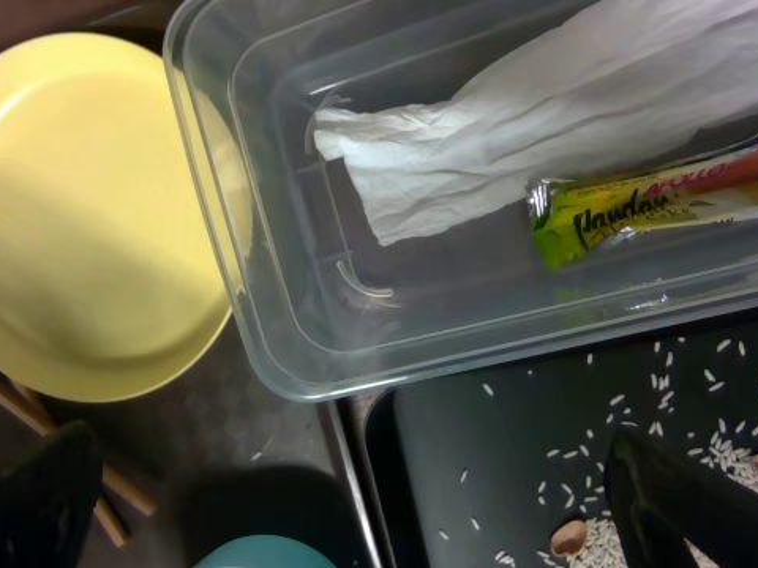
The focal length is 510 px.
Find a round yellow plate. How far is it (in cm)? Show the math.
Location: (71, 261)
Opposite edges: (12, 49), (111, 400)
Span in the image = sqrt((111 - 12)^2 + (400 - 49)^2) = 365 px
True span: about 18.5 cm
Depth = focal length * true span / span in the image = 510 * 18.5 / 365 = 25.8 cm
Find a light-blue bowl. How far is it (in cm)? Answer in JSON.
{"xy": [258, 545], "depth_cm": 26.6}
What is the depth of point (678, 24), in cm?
20.4
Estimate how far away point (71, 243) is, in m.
0.279
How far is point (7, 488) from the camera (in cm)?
7.1
